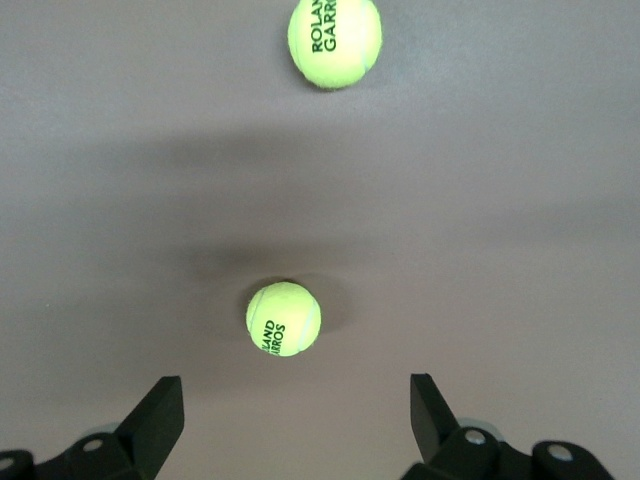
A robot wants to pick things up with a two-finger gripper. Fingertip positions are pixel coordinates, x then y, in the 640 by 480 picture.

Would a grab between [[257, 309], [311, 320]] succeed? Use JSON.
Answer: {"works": false, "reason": "too_narrow"}

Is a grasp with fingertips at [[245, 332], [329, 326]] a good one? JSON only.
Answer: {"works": true}

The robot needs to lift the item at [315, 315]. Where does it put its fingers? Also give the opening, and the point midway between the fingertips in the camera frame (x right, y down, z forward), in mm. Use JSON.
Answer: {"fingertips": [[236, 308], [330, 322]], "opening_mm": 89, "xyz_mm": [-35, 69, 361]}

